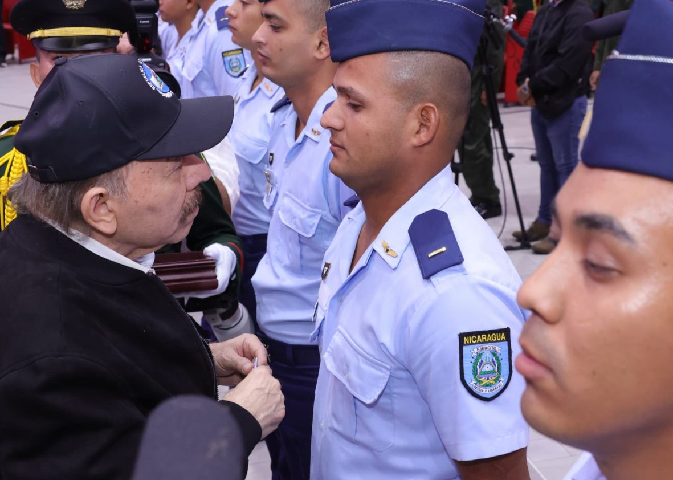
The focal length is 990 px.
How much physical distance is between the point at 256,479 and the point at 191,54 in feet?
7.49

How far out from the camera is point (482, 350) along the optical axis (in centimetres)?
157

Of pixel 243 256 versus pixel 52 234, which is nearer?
pixel 52 234

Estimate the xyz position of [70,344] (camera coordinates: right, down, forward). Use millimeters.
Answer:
(-379, 148, 1435)

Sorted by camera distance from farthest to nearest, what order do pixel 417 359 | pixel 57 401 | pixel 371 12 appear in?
pixel 371 12 → pixel 417 359 → pixel 57 401

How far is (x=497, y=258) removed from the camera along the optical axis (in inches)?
67.7

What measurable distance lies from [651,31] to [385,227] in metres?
0.90

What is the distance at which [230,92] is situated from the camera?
14.6 ft

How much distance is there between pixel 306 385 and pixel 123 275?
1.23 m

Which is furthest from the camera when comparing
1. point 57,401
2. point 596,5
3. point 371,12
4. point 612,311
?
point 596,5

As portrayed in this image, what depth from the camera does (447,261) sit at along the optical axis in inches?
64.1

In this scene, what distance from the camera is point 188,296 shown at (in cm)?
222

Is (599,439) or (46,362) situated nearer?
(599,439)

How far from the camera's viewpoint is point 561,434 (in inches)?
37.5

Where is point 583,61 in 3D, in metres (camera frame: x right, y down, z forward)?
(1.41, -1.01, 5.56)

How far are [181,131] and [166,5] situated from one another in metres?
3.90

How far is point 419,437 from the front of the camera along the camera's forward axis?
1.71 m

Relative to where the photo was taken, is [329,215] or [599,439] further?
[329,215]

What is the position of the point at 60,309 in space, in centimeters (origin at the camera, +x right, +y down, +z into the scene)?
(-40, 10, 147)

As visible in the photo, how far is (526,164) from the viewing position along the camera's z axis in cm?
796

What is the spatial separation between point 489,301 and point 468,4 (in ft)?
2.43

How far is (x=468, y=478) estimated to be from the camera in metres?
1.58

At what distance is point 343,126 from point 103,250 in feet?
1.75
